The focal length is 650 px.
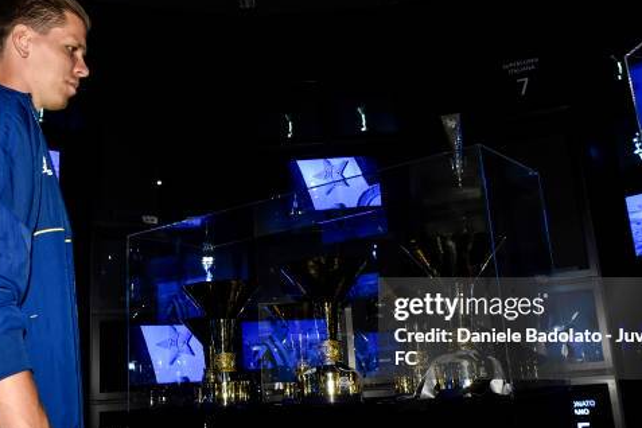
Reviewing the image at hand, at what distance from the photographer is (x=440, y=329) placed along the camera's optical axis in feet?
6.34

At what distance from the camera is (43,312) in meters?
1.07

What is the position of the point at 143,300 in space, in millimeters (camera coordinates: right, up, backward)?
(-766, -374, -2766)

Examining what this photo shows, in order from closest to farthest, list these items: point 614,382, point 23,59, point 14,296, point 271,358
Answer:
point 14,296 → point 23,59 → point 271,358 → point 614,382

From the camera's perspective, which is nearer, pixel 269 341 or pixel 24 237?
pixel 24 237

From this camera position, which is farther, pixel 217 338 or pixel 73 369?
pixel 217 338

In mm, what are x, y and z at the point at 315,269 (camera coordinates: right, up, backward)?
(-18, -187, -2163)

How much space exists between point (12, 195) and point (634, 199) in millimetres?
4386

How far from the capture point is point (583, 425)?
13.5 ft

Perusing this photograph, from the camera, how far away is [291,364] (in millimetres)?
2369

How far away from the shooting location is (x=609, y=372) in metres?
4.14

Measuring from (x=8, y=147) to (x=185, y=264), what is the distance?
5.72 feet

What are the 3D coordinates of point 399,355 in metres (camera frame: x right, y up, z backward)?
(0.25, -0.46, -2.07)

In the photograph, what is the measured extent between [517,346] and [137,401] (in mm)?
1541

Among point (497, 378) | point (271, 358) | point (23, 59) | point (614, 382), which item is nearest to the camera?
point (23, 59)

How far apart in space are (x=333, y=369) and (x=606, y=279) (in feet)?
9.67

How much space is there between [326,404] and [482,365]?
0.45 meters

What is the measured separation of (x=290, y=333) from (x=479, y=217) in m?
0.91

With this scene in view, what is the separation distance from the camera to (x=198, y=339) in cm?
261

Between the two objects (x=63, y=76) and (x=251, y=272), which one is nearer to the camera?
(x=63, y=76)

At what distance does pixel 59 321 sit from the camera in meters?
1.09

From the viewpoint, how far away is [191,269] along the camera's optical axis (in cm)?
274

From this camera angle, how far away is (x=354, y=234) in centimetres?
236
